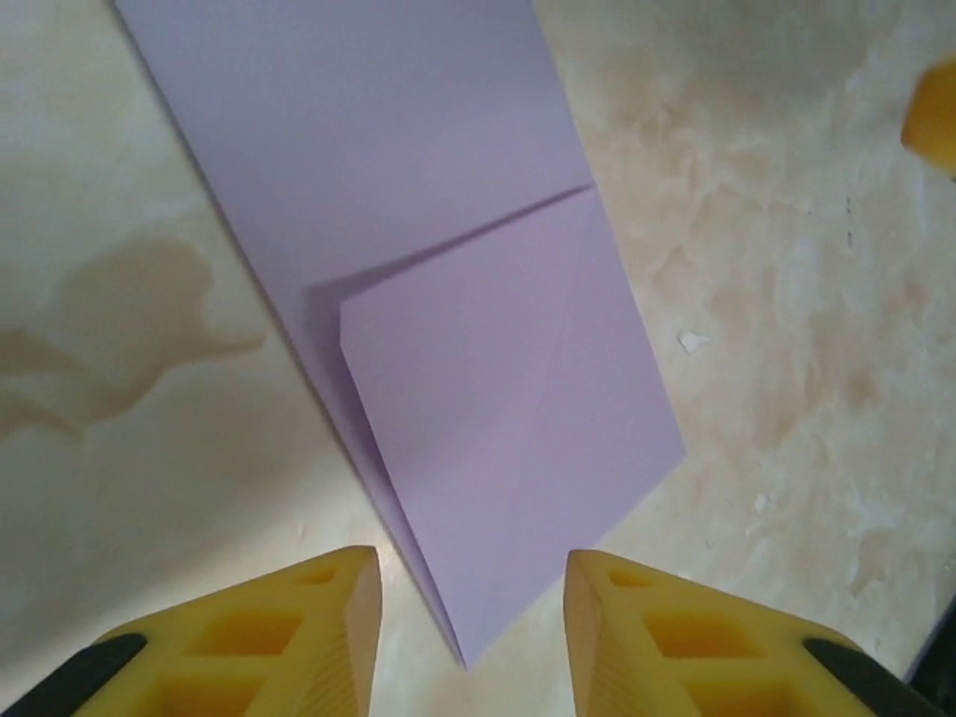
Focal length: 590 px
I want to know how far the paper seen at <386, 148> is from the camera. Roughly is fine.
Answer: ~0.13 m
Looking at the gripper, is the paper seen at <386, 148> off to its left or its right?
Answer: Left
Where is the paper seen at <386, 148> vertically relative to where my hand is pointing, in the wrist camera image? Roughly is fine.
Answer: Up 0.06 m
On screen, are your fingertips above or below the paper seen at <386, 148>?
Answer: Below
